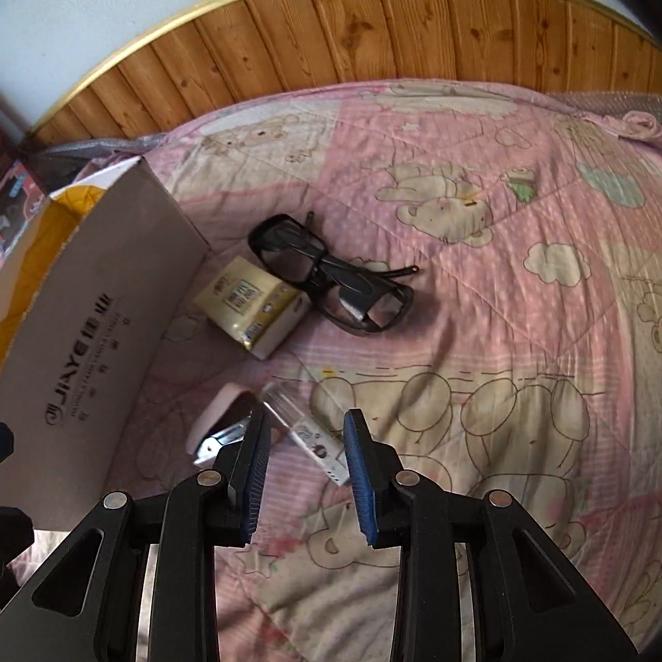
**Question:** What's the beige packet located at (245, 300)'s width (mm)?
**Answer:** 52 mm

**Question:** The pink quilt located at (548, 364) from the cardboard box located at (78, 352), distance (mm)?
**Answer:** 320 mm

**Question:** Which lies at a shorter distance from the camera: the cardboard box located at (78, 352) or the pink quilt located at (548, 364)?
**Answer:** the pink quilt

